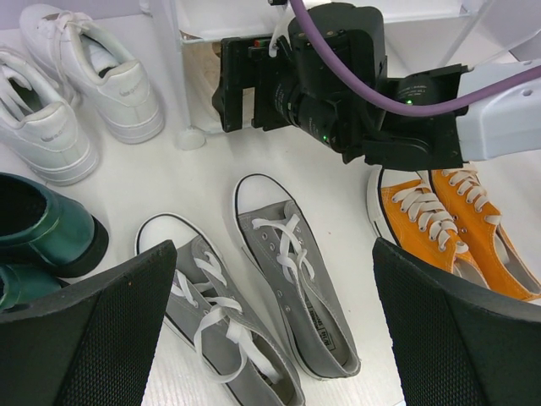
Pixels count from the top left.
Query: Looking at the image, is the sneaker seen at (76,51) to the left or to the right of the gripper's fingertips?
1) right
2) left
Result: 2
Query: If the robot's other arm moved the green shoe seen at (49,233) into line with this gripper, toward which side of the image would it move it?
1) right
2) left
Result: 1
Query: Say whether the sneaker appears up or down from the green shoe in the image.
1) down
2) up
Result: 2
